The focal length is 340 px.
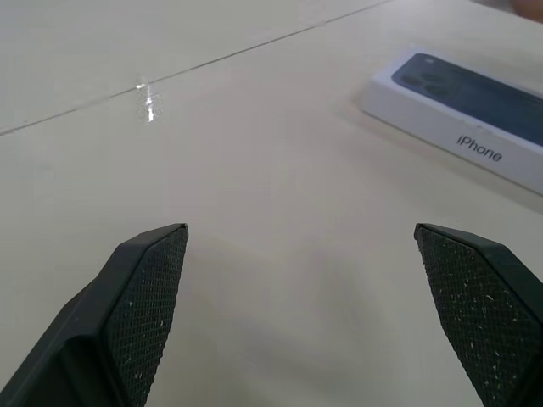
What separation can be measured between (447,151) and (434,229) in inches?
7.08

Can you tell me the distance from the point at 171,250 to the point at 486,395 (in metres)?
0.079

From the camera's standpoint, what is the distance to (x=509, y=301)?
63 mm

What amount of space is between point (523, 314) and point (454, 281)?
0.023m

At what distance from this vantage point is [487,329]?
68 mm

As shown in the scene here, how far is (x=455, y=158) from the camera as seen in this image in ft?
0.806

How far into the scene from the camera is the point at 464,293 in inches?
3.04

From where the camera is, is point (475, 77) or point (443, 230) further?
point (475, 77)

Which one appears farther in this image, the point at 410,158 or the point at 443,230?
the point at 410,158

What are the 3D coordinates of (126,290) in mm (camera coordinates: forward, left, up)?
(63, 27, -16)

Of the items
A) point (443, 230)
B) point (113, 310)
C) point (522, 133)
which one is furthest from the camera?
point (522, 133)

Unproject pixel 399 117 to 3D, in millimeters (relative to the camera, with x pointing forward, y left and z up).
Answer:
(237, -91, 63)

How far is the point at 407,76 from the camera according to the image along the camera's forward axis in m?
0.241

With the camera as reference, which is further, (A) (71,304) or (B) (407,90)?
(B) (407,90)

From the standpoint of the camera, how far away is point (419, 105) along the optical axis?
8.87 inches

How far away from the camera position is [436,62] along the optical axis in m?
0.263

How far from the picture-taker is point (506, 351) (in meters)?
0.063

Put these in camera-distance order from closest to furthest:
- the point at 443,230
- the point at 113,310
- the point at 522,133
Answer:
the point at 113,310
the point at 443,230
the point at 522,133

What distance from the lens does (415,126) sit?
0.772ft

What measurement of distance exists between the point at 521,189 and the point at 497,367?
21.7cm

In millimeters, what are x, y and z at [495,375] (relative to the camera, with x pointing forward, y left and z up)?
(65, -44, -34)

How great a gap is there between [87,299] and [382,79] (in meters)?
0.232

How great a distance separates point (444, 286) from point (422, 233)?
0.018 m
